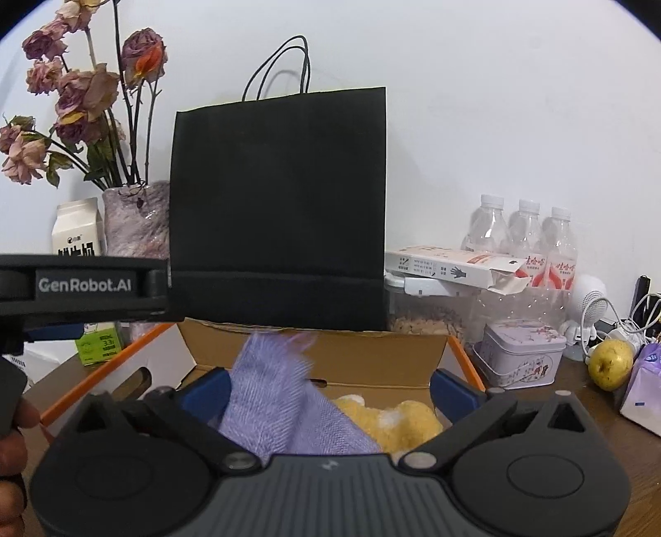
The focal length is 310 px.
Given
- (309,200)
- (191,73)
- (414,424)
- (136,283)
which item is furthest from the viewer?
(191,73)

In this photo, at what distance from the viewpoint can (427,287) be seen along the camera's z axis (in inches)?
12.11

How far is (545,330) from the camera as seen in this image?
32.2cm

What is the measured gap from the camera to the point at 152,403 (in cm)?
7.4

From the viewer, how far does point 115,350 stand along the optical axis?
35.7 cm

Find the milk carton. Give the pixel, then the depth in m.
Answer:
[77,229], 0.289 m

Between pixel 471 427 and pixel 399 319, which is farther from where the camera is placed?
pixel 399 319

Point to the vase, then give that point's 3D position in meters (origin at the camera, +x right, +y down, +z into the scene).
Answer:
(139, 219), at (-0.233, -0.095, 0.310)

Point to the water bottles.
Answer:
(525, 236)

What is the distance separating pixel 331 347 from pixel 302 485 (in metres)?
0.274

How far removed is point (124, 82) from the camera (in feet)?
0.689

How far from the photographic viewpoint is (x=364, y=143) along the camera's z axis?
0.265 m

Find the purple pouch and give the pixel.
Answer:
(285, 407)

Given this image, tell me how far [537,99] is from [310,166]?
377 millimetres

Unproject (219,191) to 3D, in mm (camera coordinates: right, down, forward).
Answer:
(-122, -116, 304)

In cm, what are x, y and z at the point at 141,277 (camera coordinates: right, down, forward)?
(-6.7, -0.7, 9.4)

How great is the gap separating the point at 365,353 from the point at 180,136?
0.325m

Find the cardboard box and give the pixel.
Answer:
[372,362]

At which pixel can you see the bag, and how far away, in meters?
(281, 207), 0.301 meters

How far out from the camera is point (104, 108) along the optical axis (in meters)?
0.220

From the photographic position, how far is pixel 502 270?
0.259 m

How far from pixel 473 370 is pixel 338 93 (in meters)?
0.286

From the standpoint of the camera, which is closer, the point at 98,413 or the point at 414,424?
the point at 98,413
